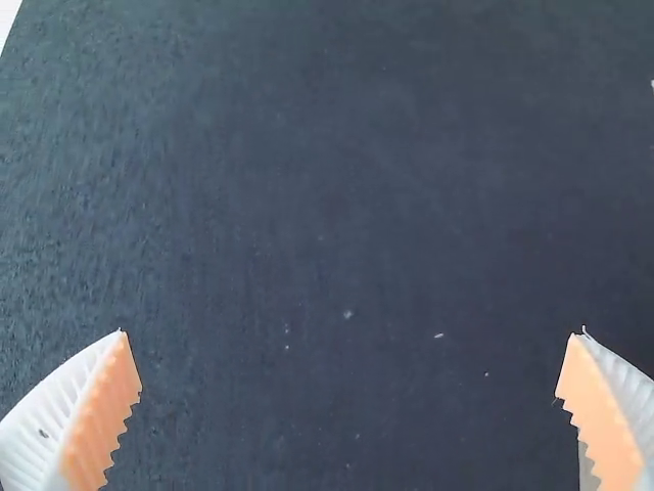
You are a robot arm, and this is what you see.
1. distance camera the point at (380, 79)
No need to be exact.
Estimated at 35 cm.
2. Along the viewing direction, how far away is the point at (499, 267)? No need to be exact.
Around 31 cm.
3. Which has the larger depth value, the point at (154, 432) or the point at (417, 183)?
The point at (417, 183) is the farther one.
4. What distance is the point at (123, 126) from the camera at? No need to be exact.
It's 34 cm away.
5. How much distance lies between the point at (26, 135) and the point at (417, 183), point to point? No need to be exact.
approx 28 cm
